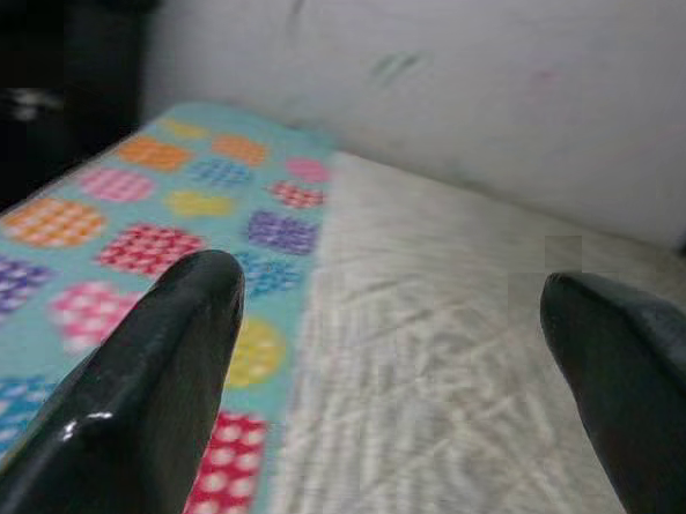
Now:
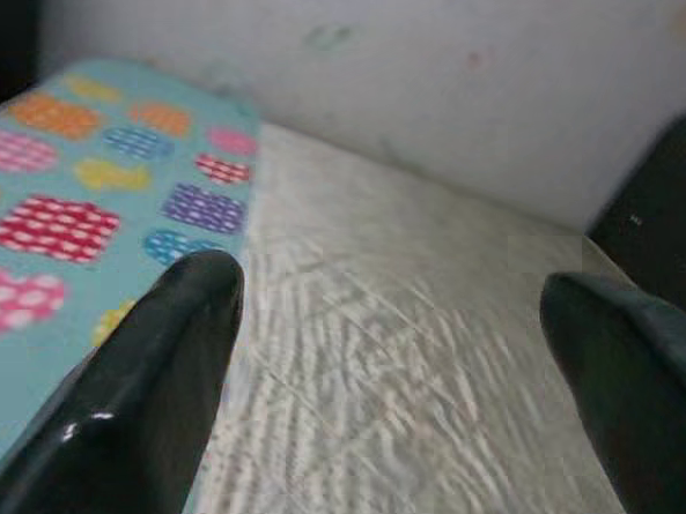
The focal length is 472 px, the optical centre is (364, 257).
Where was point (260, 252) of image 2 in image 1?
[332, 272]
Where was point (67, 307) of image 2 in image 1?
hidden
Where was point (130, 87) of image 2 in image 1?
[215, 125]
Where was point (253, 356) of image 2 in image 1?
[324, 370]
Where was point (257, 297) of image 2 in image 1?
[328, 314]
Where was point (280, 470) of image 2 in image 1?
[347, 480]
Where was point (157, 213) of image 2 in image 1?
[238, 237]
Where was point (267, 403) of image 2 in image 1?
[336, 415]
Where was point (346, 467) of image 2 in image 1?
[412, 482]
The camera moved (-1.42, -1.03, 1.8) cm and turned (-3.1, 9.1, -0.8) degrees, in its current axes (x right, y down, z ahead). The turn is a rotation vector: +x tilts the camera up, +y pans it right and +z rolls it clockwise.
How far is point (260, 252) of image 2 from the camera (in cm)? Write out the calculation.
Same point in image 1: (332, 272)
Lens distortion: small
With the camera's turn undone = (332, 272) rotated by (3.1, -9.1, 0.8) degrees = (255, 245)
Parallax in y = 245 − 252 = -7 px, too small to triangulate
Depth ≈ 77.5 cm
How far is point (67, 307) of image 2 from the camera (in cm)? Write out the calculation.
Same point in image 1: hidden, so can't triangulate
Depth ≈ 52.9 cm
